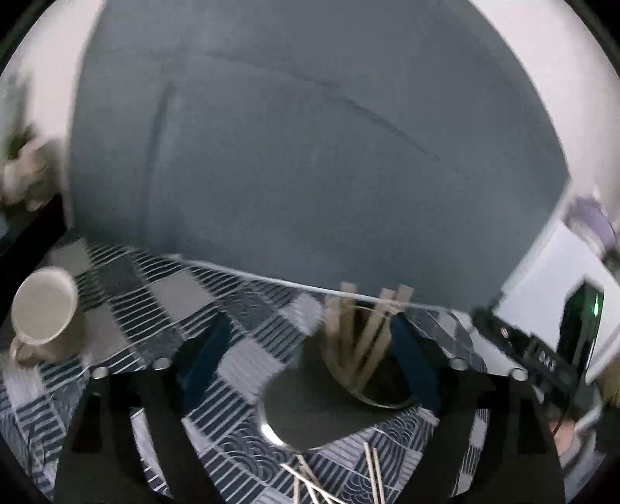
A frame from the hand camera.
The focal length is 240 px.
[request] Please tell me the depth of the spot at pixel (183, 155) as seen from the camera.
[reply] roughly 26.1 cm
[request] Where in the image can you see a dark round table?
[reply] no dark round table visible
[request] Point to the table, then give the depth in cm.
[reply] (163, 295), 29.7 cm
